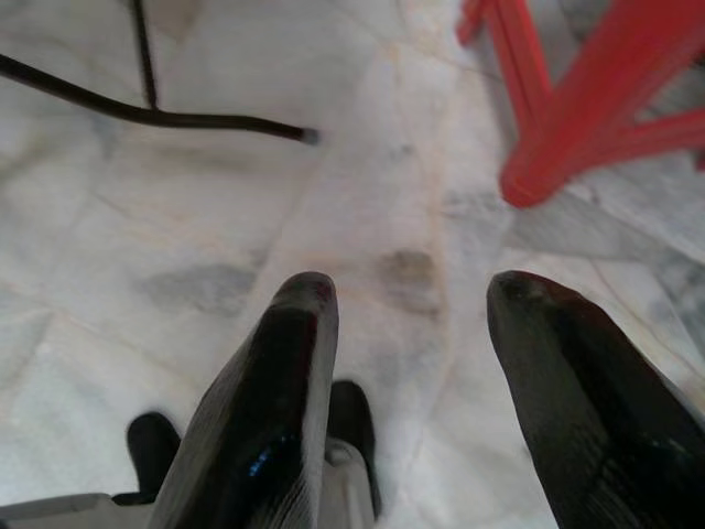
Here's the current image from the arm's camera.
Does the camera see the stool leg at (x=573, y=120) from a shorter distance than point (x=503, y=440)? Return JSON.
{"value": true}

